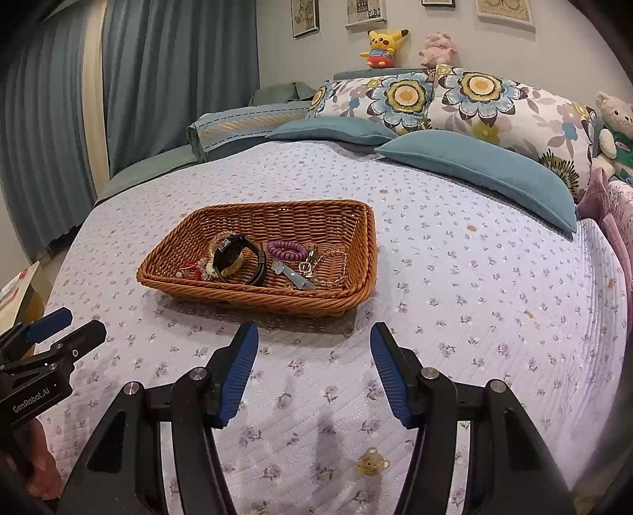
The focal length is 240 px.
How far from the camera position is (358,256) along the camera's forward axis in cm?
26.0

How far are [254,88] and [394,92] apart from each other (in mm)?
1863

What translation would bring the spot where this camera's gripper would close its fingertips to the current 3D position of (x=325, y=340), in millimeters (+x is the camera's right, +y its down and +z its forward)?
(9, 38, 101)

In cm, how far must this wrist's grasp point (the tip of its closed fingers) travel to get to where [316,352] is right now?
10.1

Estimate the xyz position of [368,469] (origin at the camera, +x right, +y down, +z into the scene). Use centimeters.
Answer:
(3.8, 14.6, 12.5)

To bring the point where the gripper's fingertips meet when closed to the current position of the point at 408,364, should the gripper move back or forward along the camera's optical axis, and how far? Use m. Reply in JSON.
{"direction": "back", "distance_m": 0.047}

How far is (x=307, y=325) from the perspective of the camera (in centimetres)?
25.1

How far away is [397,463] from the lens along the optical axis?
124mm

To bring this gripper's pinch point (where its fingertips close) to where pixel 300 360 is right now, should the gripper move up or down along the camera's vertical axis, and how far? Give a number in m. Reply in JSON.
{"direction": "down", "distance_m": 0.053}

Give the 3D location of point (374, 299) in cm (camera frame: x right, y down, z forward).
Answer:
(6.7, 4.0, 26.8)

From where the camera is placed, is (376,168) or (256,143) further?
(256,143)

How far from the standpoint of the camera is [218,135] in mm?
1011

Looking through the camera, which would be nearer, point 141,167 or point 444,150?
point 444,150

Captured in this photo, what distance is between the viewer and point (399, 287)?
280 mm

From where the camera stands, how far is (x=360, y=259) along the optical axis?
24.7cm

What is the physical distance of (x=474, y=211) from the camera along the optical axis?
434 millimetres

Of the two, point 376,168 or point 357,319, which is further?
point 376,168

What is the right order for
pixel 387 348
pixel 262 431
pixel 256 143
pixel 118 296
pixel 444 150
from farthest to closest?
pixel 256 143 → pixel 444 150 → pixel 118 296 → pixel 262 431 → pixel 387 348

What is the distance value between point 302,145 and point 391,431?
0.969m

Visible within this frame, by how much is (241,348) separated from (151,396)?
1.72 inches

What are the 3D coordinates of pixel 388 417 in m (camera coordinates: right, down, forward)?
(0.058, 0.121, 0.158)

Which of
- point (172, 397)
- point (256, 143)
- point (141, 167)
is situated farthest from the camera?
point (141, 167)

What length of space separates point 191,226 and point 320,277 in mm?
228

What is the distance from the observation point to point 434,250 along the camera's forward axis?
36.8 centimetres

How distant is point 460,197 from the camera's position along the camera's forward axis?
1.581 feet

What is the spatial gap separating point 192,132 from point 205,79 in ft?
3.506

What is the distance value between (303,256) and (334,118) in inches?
32.00
